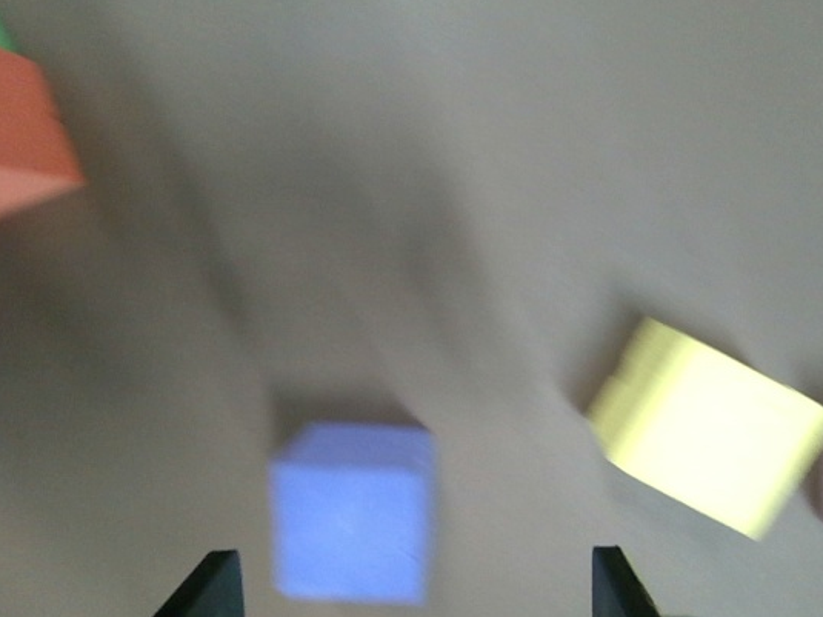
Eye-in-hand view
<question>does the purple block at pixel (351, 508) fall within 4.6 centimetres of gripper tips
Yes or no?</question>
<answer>No</answer>
